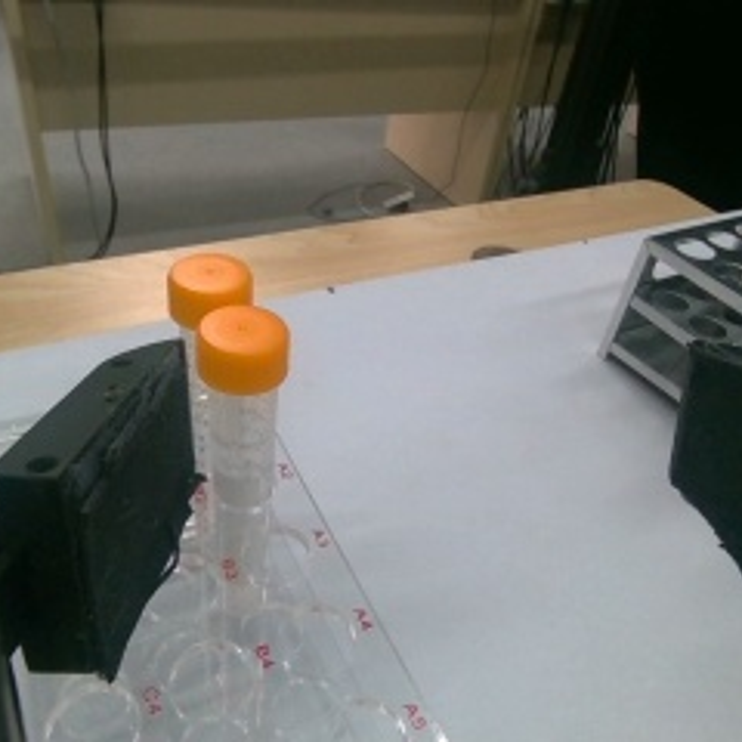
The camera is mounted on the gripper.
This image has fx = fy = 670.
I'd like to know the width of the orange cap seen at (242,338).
1.9cm
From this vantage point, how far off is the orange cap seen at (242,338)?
14.8cm
